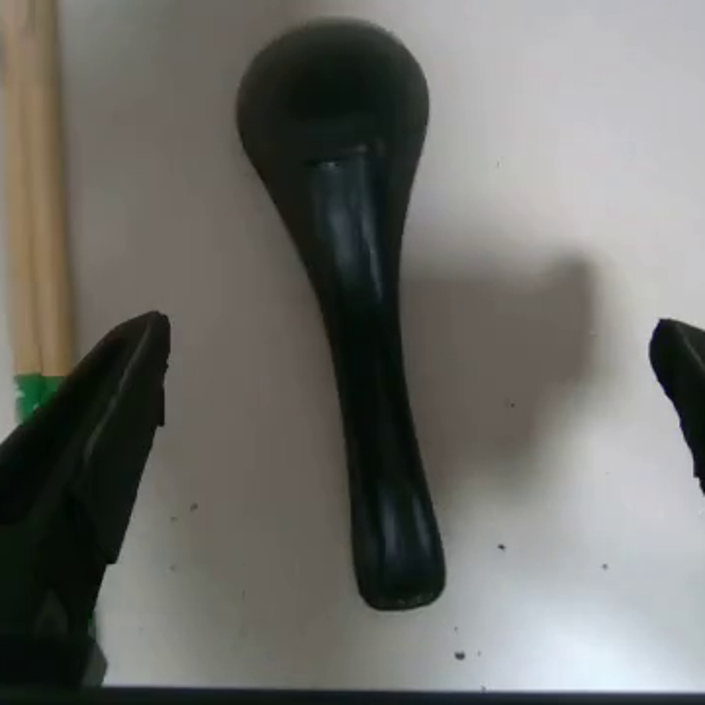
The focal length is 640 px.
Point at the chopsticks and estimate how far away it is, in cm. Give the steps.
Position in the image: (34, 196)
Opposite edges: (4, 209), (65, 206)
Size in the image = sqrt((65 - 4)**2 + (209 - 206)**2) = 61 px
Physical size ~ 1.5 cm
Depth = focal length * physical size / size in the image = 640 * 1.5 / 61 = 15.7 cm
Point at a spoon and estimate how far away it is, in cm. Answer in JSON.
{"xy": [339, 294], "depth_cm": 15.0}
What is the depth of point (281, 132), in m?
0.148
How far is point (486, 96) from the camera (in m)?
0.173
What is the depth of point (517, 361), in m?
0.171
